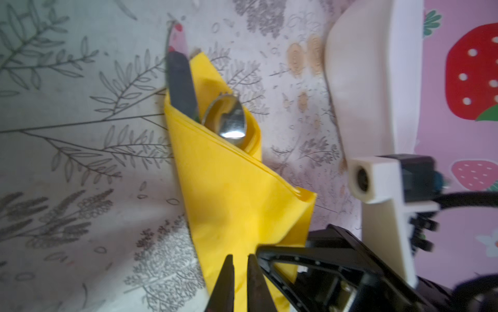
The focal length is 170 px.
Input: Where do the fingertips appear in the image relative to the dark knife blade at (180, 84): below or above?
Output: Below.
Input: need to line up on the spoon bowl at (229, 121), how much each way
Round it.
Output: Left 0.01 m, up 0.06 m.
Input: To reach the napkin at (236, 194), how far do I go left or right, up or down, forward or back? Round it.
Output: Left 0.00 m, up 0.02 m, forward 0.04 m.
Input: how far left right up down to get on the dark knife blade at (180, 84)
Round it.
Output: Left 0.03 m, up 0.08 m.
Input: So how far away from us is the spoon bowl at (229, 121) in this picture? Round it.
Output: Roughly 0.11 m.
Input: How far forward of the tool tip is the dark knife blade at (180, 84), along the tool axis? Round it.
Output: Roughly 0.05 m.
